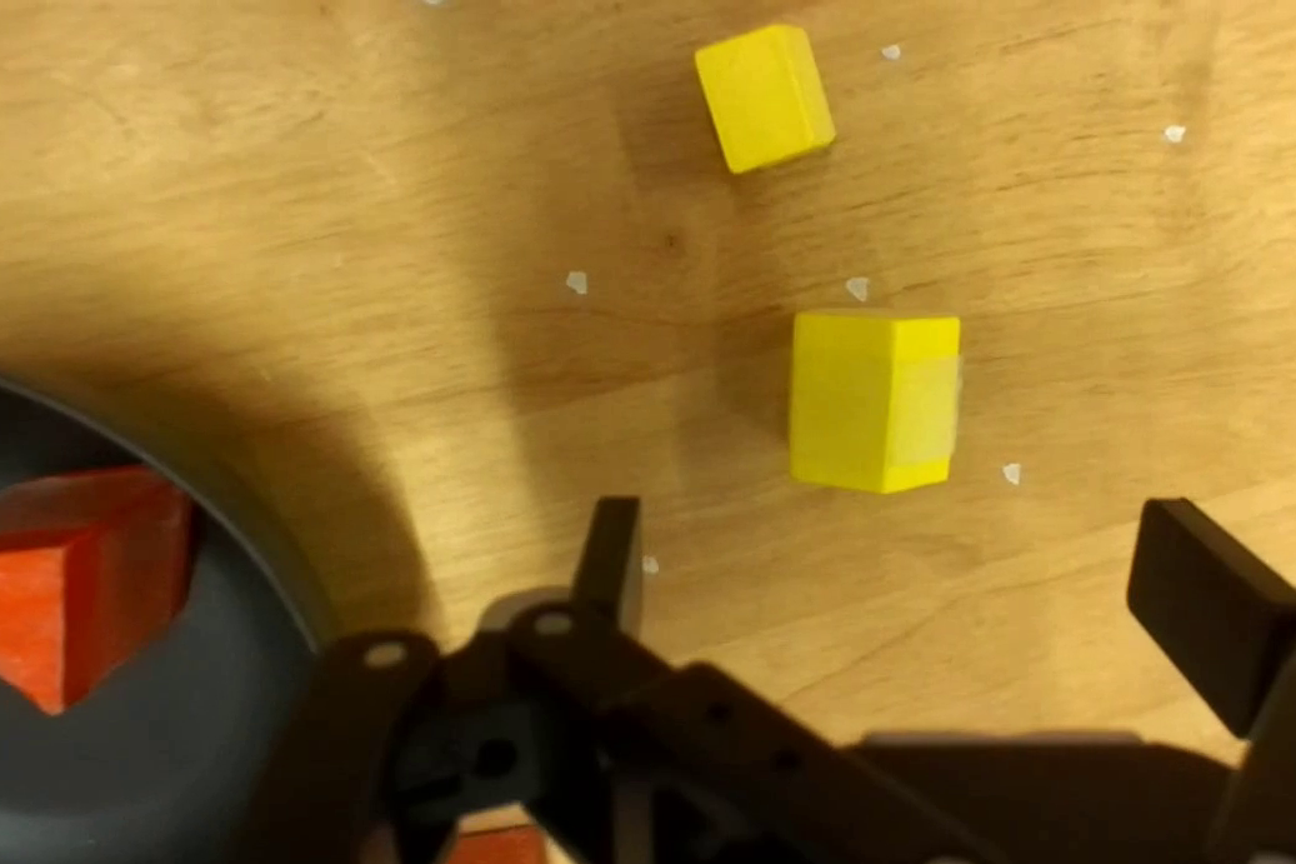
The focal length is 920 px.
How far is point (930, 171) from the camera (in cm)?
23.7
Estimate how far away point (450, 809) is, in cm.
11.1
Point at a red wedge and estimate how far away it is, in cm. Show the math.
Pixel: (55, 568)
Edges: (1, 492), (134, 652)
Apparent size = √((134 − 1)² + (652 − 492)²) = 208 px
Physical size ≈ 4.4 cm
Depth = focal length × physical size ÷ apparent size = 920 × 4.4 ÷ 208 = 19.5 cm
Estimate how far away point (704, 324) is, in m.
0.237
